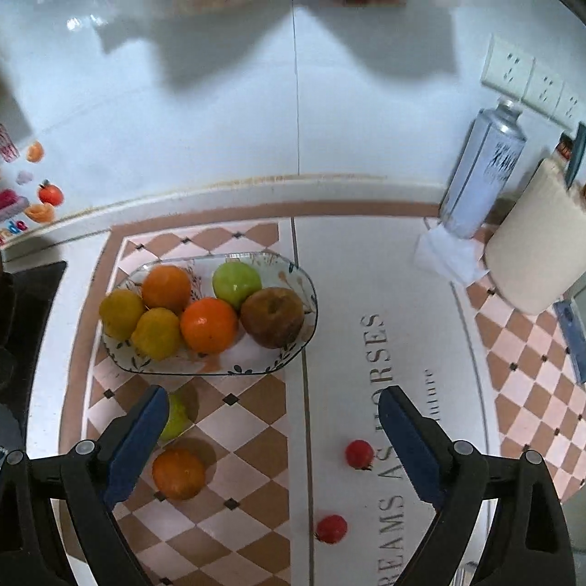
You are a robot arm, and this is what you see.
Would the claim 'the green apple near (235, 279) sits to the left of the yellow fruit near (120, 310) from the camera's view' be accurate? no
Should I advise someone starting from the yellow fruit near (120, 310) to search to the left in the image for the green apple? no
